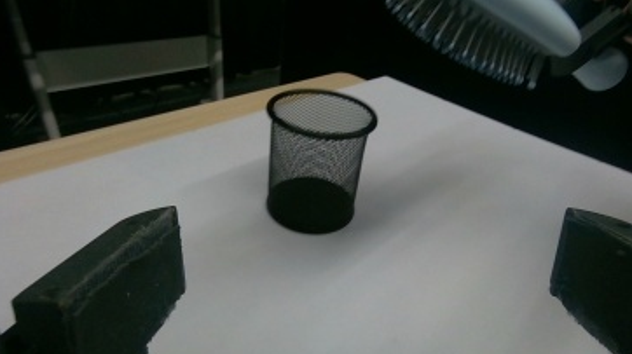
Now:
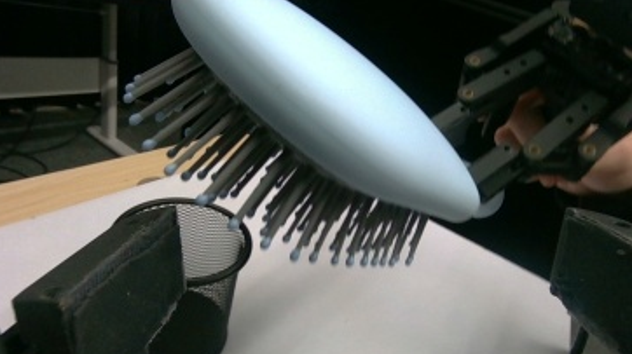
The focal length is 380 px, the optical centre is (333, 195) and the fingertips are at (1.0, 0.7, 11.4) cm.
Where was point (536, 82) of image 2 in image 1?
out of view
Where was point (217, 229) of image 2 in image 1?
[344, 108]
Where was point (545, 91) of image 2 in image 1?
out of view
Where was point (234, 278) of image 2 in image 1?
[364, 141]
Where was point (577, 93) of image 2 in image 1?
out of view
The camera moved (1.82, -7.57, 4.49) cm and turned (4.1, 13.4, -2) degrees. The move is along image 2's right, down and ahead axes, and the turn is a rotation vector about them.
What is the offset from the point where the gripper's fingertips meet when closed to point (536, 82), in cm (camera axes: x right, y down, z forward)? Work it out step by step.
Match in image 1: out of view, so can't triangulate
Depth by eye ≈ 19.5 cm
Right of the camera = (x - centre x) × depth / focal length = (536 - 333) × 19.5 / 380 = 10.4 cm
Down from the camera = (y - centre y) × depth / focal length = (82 - 195) × 19.5 / 380 = -5.8 cm
From the fingertips = (right, down, depth) - fingertips = (10.4, -5.8, 19.5) - (1.0, 0.7, 11.4) = (9.4, -6.5, 8.1) cm
If I closed now, would that point be between the fingertips? no
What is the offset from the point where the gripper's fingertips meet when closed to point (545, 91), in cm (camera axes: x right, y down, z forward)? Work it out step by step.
Match in image 1: out of view, so can't triangulate
Depth by eye ≈ 19.8 cm
Right of the camera = (x - centre x) × depth / focal length = (545 - 333) × 19.8 / 380 = 11.0 cm
Down from the camera = (y - centre y) × depth / focal length = (91 - 195) × 19.8 / 380 = -5.4 cm
From the fingertips = (right, down, depth) - fingertips = (11.0, -5.4, 19.8) - (1.0, 0.7, 11.4) = (10.0, -6.1, 8.4) cm
If I closed now, would that point be between the fingertips? no
